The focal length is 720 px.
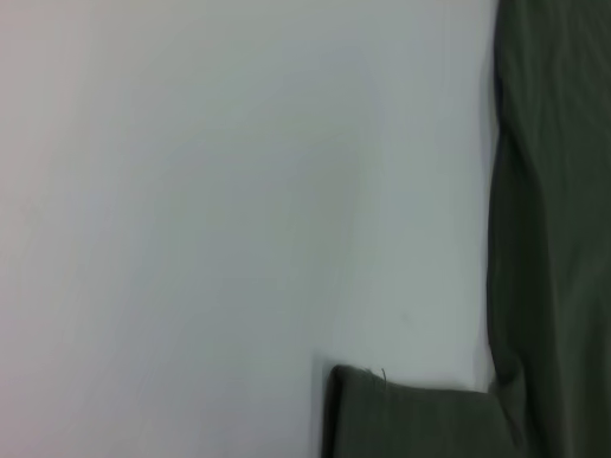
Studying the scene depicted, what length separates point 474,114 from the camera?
329mm

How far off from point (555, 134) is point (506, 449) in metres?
0.184

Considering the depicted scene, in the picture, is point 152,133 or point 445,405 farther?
point 445,405

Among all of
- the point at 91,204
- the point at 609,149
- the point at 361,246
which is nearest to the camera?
the point at 91,204

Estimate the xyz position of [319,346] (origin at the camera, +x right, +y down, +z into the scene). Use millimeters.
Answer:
(4, 35, 212)

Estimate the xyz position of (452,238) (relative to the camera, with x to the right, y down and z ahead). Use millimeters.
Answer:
(57, 4, 285)

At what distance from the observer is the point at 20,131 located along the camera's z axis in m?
0.160

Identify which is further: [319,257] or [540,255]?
[540,255]

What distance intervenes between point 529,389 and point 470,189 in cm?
8.4

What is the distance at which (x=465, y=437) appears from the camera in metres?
0.249

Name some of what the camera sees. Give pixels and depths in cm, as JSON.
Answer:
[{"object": "sleeve", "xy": [412, 457], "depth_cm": 22.6}]

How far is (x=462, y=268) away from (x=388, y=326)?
2.29 inches

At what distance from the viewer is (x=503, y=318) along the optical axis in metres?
0.291

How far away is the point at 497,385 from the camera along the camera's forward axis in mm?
277

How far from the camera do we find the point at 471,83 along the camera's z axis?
33.5cm

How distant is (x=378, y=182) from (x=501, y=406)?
9.7cm

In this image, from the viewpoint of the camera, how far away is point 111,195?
0.173 meters

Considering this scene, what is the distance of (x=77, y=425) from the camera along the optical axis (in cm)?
15.0
